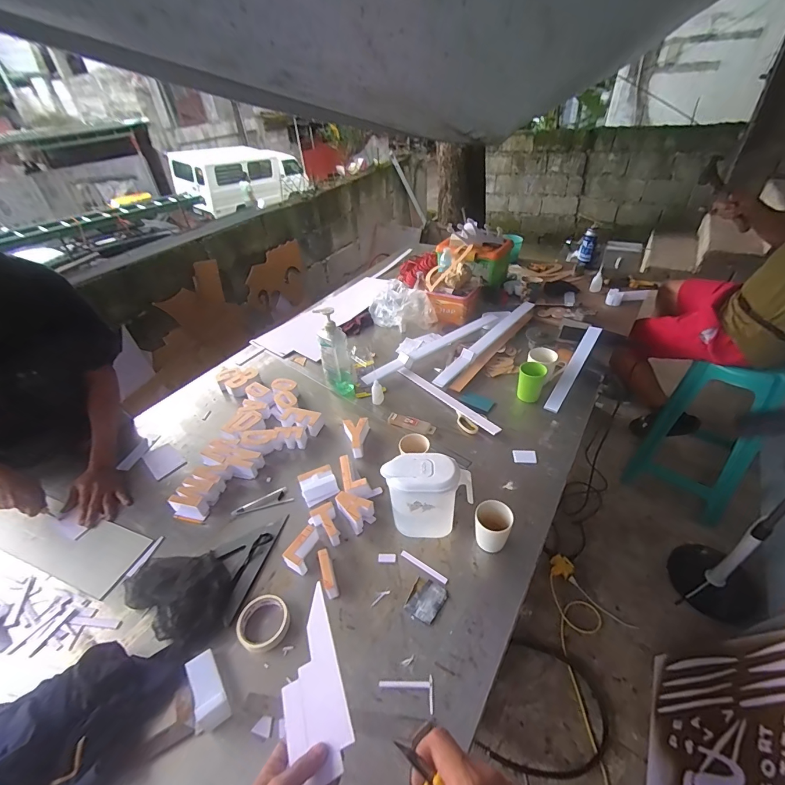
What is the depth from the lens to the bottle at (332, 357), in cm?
118.4
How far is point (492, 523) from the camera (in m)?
0.76
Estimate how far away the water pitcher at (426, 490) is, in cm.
80.3
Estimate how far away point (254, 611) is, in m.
0.71
